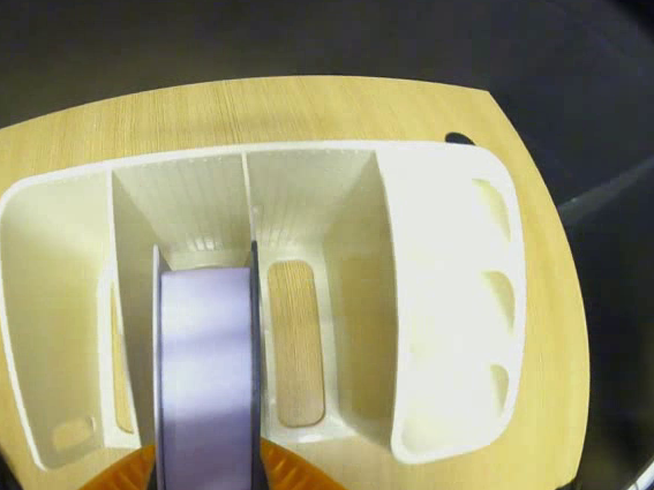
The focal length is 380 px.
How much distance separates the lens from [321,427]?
0.326 metres

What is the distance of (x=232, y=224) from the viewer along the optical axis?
29.9cm

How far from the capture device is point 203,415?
109 mm

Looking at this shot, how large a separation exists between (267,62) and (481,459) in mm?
578

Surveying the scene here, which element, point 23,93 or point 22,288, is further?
point 23,93

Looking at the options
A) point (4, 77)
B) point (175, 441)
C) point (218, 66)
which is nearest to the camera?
point (175, 441)

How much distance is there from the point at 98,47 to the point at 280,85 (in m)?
0.232

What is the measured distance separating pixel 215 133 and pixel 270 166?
21.6 centimetres

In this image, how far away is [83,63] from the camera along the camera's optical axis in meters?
0.287

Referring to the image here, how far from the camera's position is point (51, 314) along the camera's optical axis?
0.230 metres

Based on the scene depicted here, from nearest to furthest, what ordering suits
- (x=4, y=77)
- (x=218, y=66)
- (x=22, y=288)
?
1. (x=22, y=288)
2. (x=4, y=77)
3. (x=218, y=66)

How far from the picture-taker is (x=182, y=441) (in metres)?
0.102

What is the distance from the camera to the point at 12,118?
1.102ft

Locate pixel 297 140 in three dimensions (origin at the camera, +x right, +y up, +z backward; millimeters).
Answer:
(-27, 136, -412)

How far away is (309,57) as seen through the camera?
0.390m

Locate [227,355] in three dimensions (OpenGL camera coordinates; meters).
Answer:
(-0.033, -0.044, -0.120)

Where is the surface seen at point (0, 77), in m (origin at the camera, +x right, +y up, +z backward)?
(-0.312, 0.231, -0.242)

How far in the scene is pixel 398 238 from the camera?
22.3 centimetres

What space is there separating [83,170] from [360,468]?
391 millimetres

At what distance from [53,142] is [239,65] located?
26.4 cm

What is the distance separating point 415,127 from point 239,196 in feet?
1.001

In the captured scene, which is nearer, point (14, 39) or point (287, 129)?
point (14, 39)

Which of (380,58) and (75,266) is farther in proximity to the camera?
(380,58)
